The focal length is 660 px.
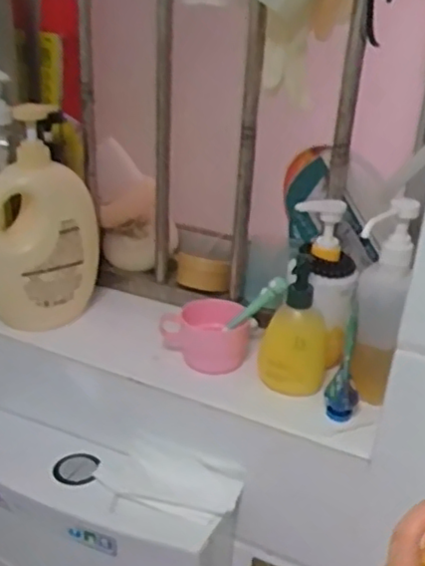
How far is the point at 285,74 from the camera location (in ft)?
2.36

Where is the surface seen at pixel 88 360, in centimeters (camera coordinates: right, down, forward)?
(-14.4, 9.0, 76.7)

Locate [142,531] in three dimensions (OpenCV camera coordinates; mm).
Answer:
(-72, 256, 667)

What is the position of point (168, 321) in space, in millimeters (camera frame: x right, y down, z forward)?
(-49, 43, 742)

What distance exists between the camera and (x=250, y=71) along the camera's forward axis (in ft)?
2.45

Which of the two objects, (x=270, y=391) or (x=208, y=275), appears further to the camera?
(x=208, y=275)

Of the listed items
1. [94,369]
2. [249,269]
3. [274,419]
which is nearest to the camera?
[274,419]

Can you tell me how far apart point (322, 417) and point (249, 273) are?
0.24 metres

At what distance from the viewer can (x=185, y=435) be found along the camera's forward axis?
2.392 ft

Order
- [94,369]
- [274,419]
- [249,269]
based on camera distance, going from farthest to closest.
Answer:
[249,269], [94,369], [274,419]

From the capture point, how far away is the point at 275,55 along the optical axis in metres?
0.70

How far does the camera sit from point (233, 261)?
33.94 inches

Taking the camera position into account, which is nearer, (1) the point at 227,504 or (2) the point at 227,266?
(1) the point at 227,504

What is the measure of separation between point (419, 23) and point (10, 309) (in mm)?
564

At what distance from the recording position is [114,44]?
0.82 m

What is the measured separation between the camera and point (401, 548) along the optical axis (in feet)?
1.33

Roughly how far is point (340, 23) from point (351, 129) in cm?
11.1

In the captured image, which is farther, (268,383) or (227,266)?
(227,266)

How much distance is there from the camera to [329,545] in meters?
0.69

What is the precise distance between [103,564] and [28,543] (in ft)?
0.33

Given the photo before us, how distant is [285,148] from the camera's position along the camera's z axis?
2.621 feet

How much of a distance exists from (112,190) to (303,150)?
0.872ft

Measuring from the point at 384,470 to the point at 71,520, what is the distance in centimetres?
32.3
